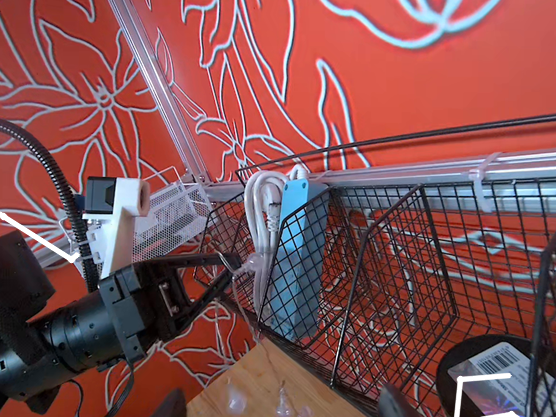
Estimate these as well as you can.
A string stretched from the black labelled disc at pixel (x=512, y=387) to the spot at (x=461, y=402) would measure 0.03 m.
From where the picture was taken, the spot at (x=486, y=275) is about 0.30 m away.
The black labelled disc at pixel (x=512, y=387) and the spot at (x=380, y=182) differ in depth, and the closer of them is the black labelled disc at pixel (x=512, y=387).
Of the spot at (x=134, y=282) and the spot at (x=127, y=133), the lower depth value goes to the spot at (x=134, y=282).
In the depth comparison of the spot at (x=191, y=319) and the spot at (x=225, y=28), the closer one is the spot at (x=191, y=319).
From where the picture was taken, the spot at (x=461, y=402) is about 0.20 m away.
